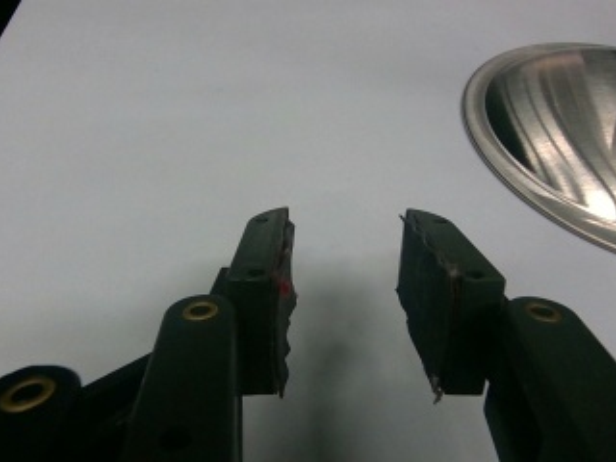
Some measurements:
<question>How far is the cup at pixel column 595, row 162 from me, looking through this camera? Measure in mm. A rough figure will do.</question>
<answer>164mm</answer>
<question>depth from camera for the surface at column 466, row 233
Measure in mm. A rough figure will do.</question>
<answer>147mm</answer>
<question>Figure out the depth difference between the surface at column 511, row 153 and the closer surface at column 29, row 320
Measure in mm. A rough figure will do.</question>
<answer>44mm</answer>
